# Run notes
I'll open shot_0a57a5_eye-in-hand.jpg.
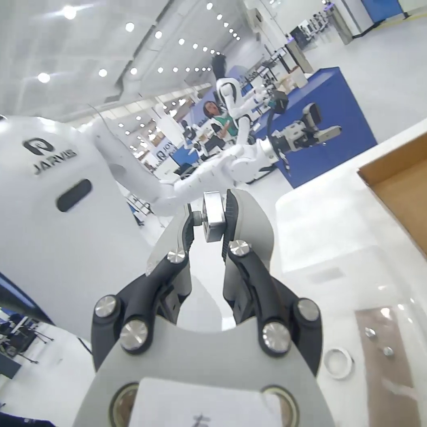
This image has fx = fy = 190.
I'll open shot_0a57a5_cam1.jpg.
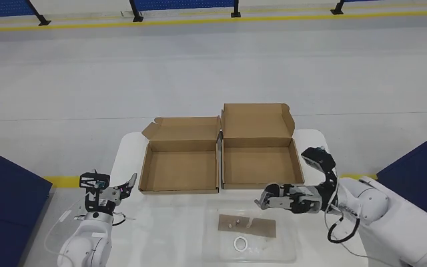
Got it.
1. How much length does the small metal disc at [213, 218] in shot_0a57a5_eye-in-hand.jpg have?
33 millimeters
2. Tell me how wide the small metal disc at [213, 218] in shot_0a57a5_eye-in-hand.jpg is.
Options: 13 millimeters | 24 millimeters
13 millimeters
